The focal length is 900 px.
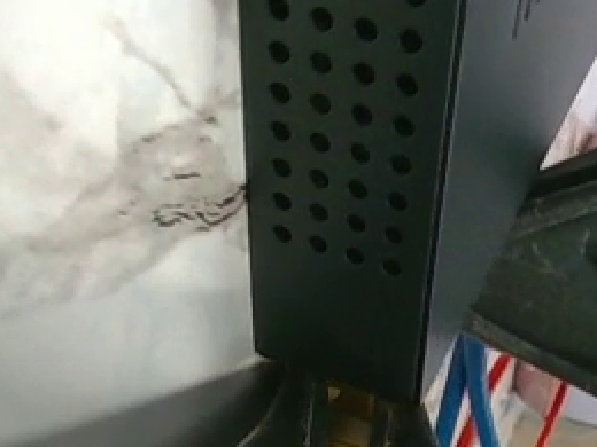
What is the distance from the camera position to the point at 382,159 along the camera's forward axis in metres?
0.10

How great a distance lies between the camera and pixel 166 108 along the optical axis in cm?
9.2

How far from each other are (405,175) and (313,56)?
1.7 centimetres

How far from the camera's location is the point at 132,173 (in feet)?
0.29

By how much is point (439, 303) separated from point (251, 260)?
25 mm

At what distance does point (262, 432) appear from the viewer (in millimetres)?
110

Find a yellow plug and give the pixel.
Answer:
(345, 434)

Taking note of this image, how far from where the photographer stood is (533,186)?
0.571ft

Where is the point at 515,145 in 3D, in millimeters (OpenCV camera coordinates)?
(33, -12, 137)

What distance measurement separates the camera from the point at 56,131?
7.7 centimetres

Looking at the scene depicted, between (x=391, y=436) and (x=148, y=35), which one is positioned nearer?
(x=148, y=35)

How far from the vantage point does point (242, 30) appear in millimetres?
99

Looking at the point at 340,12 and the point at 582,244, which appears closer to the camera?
the point at 340,12

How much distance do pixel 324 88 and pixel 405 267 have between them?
25 mm

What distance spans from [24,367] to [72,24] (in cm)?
3.0

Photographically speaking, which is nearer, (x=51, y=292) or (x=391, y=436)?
(x=51, y=292)

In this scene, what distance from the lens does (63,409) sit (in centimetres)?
8.9

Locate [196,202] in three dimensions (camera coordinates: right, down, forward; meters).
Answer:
(-0.011, -0.002, 0.102)
